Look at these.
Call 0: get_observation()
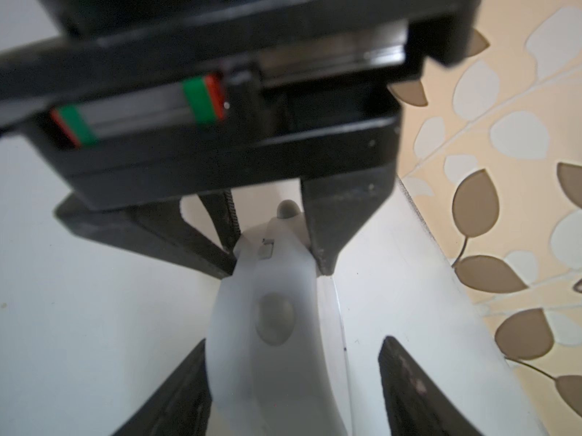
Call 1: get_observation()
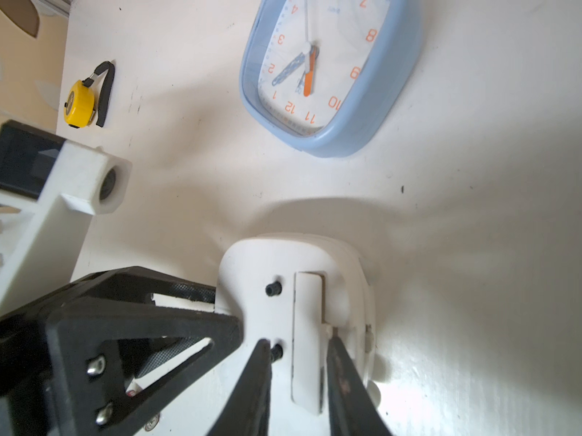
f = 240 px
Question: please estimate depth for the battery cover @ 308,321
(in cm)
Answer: About 11.8 cm.

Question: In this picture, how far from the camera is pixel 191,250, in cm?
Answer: About 21.9 cm.

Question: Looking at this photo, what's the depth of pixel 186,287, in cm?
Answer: About 16.6 cm.

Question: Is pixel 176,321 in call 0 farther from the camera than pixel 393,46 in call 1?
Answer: Yes.

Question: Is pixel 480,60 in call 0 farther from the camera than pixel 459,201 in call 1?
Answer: Yes.

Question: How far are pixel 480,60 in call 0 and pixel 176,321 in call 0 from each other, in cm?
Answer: About 52.3 cm.

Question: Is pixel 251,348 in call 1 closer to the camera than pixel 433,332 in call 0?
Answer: Yes.

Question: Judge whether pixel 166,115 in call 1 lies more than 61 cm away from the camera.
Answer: No.

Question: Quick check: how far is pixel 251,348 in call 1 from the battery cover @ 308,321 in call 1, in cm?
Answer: About 3.9 cm.

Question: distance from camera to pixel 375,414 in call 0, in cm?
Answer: About 22.6 cm.

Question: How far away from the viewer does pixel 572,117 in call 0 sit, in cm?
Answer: About 32.9 cm.

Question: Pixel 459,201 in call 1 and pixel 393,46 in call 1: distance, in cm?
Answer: About 7.4 cm.

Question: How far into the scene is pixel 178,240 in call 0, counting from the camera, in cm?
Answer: About 8.2 cm.

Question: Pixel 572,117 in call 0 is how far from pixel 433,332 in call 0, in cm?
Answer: About 33.7 cm.

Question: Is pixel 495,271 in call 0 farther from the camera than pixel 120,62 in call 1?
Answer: Yes.

